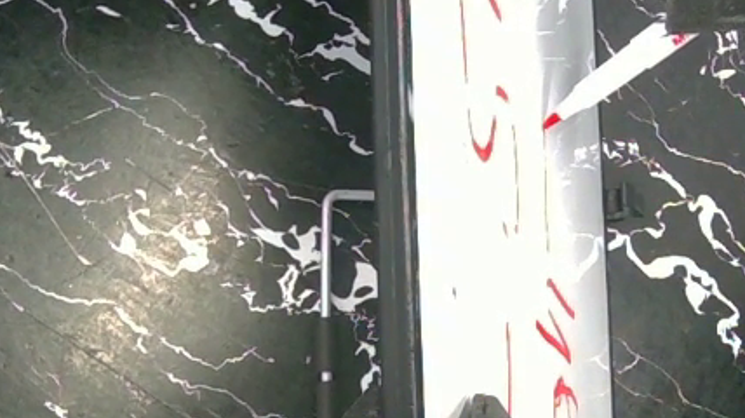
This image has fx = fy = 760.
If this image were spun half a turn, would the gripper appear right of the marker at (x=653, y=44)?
Yes
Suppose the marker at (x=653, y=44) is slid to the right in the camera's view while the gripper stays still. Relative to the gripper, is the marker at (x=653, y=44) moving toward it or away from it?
Away from it
